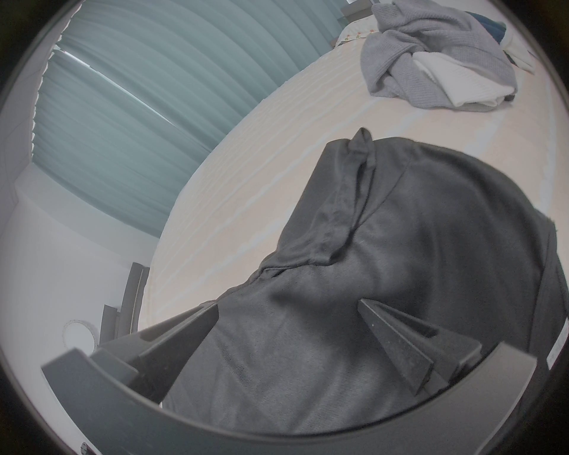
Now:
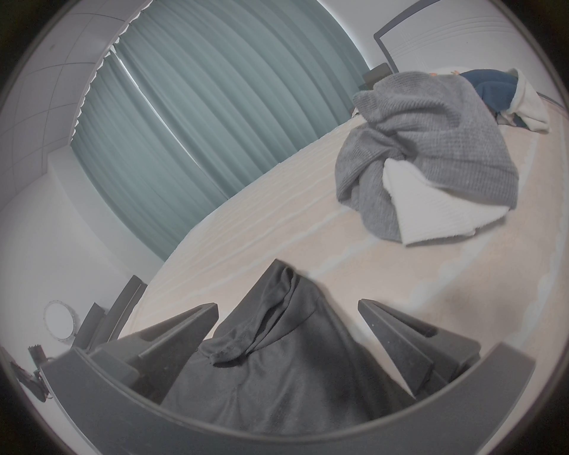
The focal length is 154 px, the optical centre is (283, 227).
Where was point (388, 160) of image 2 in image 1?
[415, 53]
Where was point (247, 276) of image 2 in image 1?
[291, 175]
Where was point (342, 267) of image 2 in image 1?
[408, 130]
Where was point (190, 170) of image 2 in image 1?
[164, 132]
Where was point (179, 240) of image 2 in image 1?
[169, 212]
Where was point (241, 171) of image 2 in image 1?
[220, 119]
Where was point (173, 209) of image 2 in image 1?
[155, 181]
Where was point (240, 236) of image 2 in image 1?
[253, 158]
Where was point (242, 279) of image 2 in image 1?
[286, 180]
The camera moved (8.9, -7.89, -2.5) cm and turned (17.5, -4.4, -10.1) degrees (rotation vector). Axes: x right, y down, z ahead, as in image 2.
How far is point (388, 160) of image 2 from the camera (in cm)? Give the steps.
In image 1: (415, 53)
Lens distortion: too large to triangulate
Estimated depth ≈ 14.4 cm
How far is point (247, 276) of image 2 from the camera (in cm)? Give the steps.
In image 1: (291, 175)
Lens distortion: small
With the camera's turn undone = (291, 175) rotated by (-17.5, 4.4, 10.1) degrees = (307, 227)
Shift in x = 307 − 247 = 60 px
Pixels from centre = 307 − 283 = 24 px
Depth = (focal length × move right − pixels from centre × move ahead) ÷ shift = (154 × 8.9 − 24 × (-2.5)) ÷ 60 = (1370.6 − (-60)) ÷ 60 = 1430.6 ÷ 60 = 23.8 cm
